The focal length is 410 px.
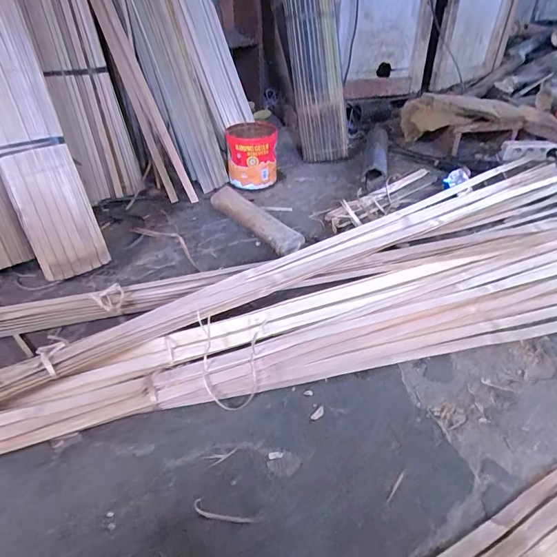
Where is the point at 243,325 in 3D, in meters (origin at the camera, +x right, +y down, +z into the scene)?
(-0.065, 0.088, 0.776)

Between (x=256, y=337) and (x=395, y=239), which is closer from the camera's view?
(x=256, y=337)

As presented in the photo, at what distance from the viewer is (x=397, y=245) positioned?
969 millimetres

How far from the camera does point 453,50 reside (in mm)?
1657

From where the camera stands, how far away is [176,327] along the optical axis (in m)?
0.746

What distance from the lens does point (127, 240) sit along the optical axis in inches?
40.51

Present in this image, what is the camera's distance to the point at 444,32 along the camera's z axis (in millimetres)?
1574

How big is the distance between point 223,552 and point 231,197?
83.8 centimetres

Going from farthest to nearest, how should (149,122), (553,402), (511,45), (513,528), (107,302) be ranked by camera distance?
1. (511,45)
2. (149,122)
3. (107,302)
4. (553,402)
5. (513,528)

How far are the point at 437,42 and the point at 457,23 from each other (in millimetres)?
115

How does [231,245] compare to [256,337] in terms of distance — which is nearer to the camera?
[256,337]

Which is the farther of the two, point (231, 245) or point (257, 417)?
point (231, 245)

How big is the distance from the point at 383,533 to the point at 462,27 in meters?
1.794

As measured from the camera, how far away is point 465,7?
155.8cm

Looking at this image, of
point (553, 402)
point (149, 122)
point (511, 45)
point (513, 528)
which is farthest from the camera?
point (511, 45)

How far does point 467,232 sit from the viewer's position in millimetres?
1028

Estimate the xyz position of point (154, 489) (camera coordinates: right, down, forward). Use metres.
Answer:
(-0.170, 0.290, 0.570)

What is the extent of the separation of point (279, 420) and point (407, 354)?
0.868ft

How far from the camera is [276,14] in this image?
1.454 metres

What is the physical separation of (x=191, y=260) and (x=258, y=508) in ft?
1.858

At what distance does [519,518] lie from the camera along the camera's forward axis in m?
0.537

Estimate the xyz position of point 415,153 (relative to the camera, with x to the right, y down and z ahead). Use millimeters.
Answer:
(470, -430, 1425)

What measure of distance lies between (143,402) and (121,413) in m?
0.035
